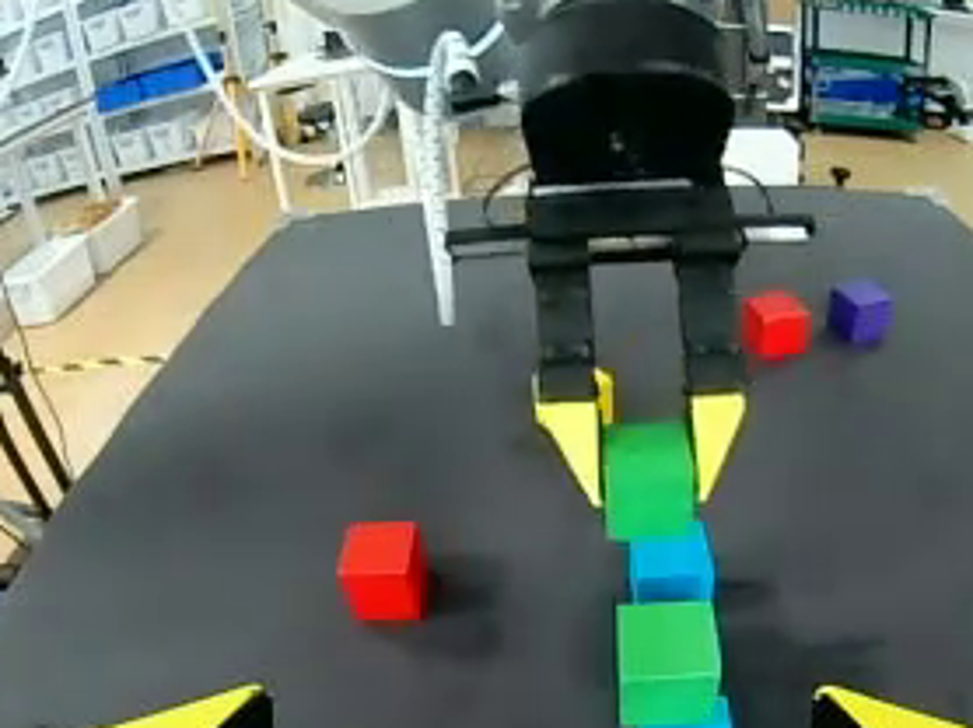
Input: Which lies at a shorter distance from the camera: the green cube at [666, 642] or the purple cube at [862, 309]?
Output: The green cube, it seems.
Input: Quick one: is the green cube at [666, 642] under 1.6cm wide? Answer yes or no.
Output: no
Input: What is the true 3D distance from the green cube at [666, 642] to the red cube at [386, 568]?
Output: Roughly 12.4cm in a straight line.
